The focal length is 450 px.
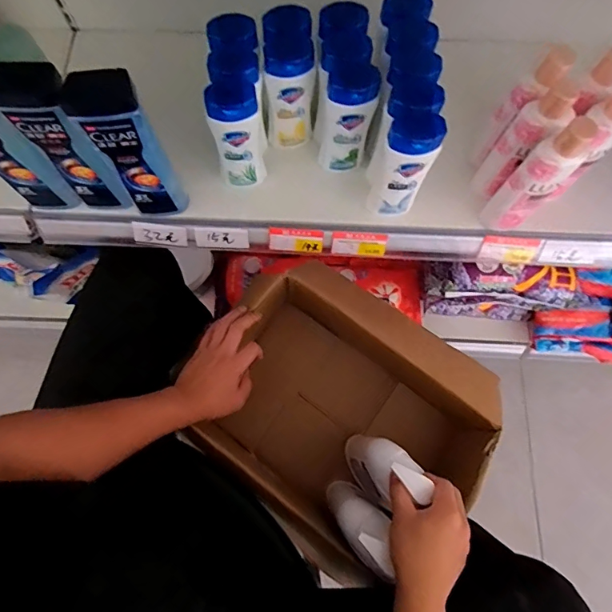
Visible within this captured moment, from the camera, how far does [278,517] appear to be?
64.6 cm

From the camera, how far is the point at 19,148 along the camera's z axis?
17.47 inches

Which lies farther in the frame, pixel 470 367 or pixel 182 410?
pixel 470 367

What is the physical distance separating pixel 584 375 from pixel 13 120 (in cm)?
137.1

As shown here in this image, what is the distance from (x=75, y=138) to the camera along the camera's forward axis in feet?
1.393

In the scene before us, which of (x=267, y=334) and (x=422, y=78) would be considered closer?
(x=422, y=78)

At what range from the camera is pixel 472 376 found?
27.80 inches

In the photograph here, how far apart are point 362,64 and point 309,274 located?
1.179 ft

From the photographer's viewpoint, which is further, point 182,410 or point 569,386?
point 569,386

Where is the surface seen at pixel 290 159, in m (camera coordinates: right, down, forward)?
(-0.022, -0.197, 0.596)

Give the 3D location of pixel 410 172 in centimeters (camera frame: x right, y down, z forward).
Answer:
(11.0, -14.2, 47.8)

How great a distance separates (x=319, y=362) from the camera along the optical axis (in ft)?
2.558

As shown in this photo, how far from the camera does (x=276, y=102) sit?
0.503 meters

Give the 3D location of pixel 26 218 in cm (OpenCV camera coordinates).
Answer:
(-36.7, -11.5, 57.0)

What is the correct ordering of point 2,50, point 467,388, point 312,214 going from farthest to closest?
point 467,388, point 312,214, point 2,50

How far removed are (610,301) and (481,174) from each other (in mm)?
564

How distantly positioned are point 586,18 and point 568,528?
3.579 ft

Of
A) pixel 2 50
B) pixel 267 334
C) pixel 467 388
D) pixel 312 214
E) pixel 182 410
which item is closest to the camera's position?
pixel 2 50

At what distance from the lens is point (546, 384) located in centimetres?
131.1

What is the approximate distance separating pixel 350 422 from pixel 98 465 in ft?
1.337

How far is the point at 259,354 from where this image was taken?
648mm

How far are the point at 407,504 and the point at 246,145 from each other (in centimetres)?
44.0

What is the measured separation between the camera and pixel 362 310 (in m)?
0.740
